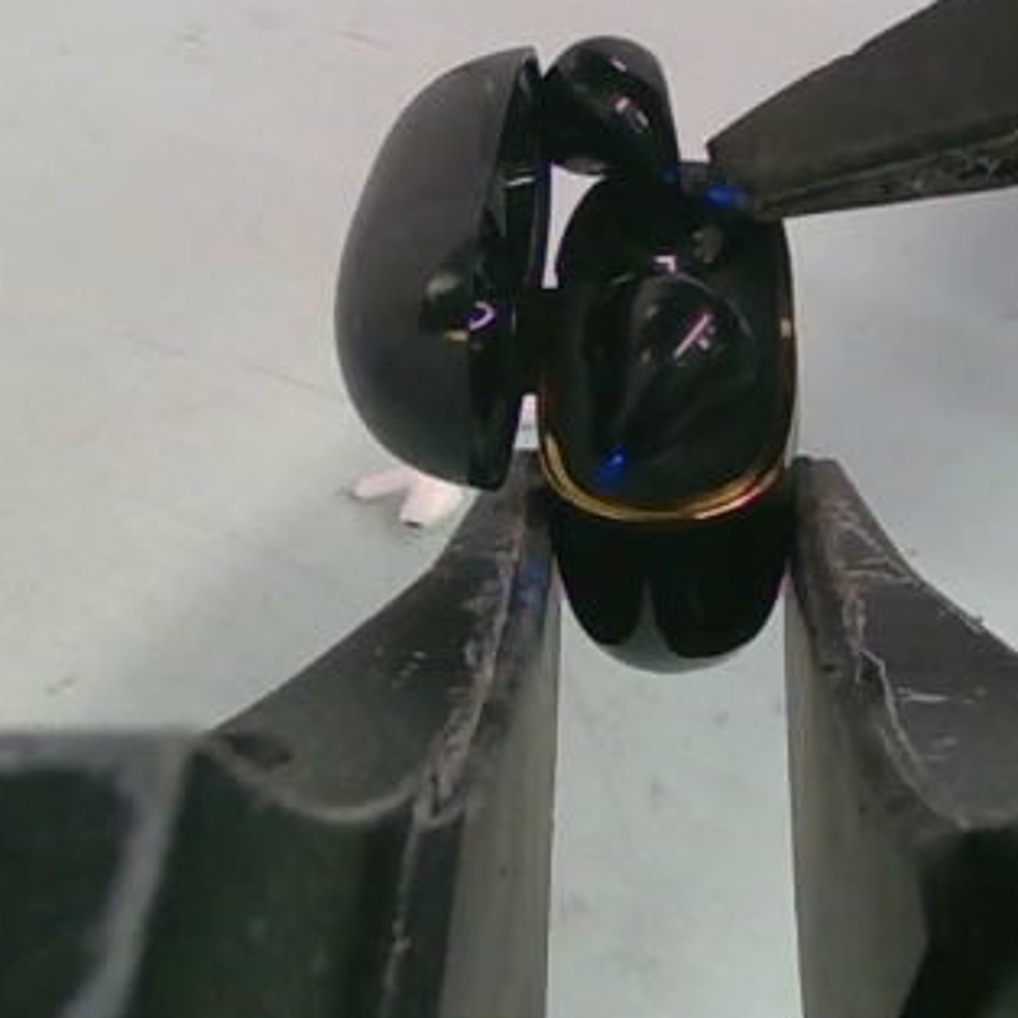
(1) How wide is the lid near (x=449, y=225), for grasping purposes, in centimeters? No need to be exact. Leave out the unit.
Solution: 2
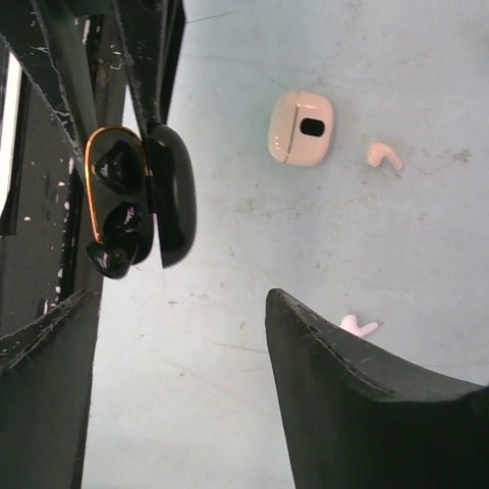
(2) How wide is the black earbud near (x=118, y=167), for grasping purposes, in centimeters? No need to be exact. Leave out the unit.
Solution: 2
